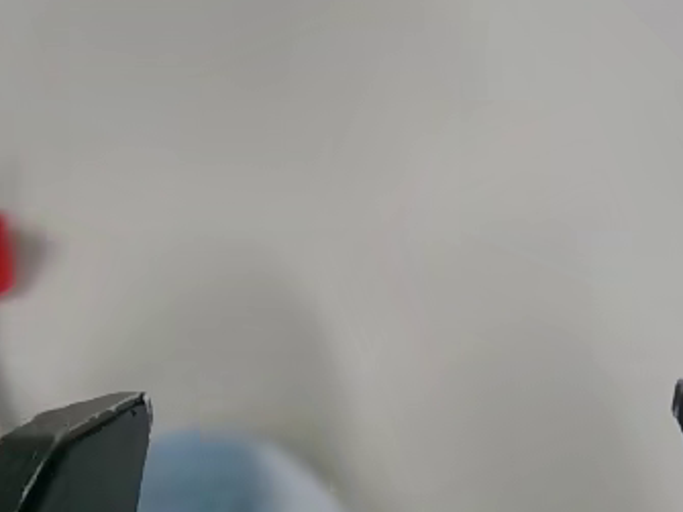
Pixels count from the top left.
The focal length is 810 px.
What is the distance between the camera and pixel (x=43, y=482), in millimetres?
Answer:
70 millimetres
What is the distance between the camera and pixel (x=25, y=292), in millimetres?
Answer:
187 millimetres
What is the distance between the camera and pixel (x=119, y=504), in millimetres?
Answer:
90 millimetres
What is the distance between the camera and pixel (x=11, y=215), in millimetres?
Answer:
190 millimetres
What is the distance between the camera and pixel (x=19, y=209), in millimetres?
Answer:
191 millimetres
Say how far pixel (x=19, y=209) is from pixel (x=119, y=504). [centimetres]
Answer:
12.0 centimetres
